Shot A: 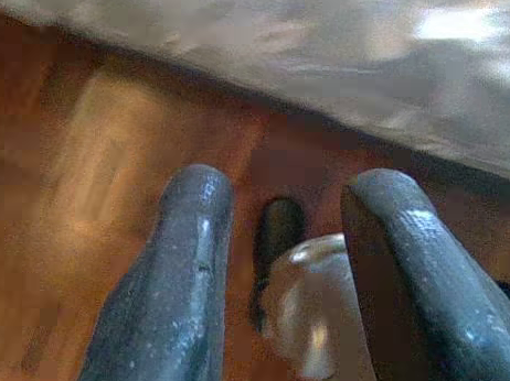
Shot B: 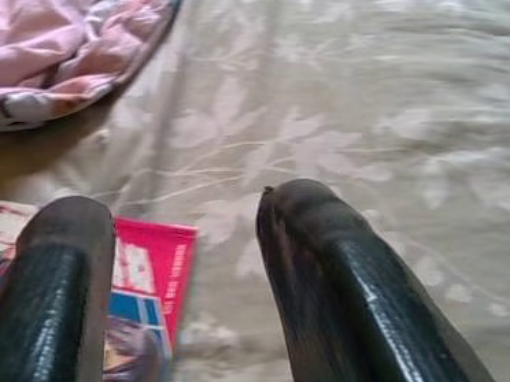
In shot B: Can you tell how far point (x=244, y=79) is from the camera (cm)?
approx. 43.8 cm
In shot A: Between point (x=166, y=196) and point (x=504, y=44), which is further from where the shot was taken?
point (x=504, y=44)
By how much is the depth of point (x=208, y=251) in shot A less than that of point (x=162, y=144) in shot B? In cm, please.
33.2 cm
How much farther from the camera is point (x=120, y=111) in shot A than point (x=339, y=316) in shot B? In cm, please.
61.2 cm
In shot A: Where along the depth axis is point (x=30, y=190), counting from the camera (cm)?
approx. 70.0 cm
